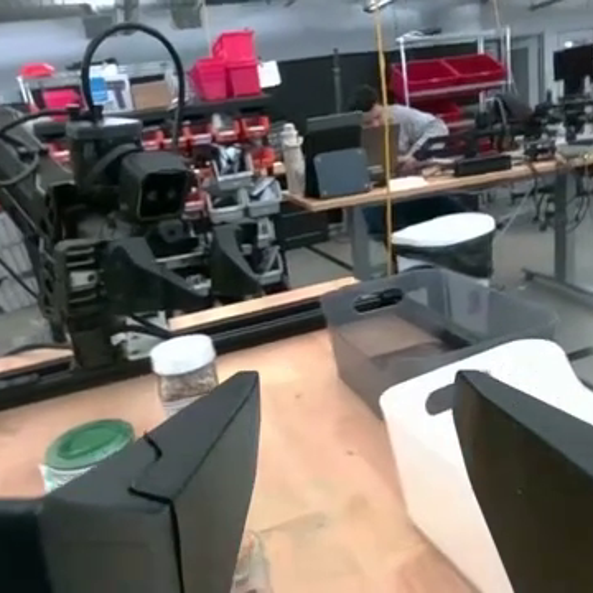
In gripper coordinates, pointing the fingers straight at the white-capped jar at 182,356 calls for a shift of 9.7 centimeters to the left and 11.2 centimeters down.
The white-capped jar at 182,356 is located 28.1 centimeters from the end effector's fingertips.
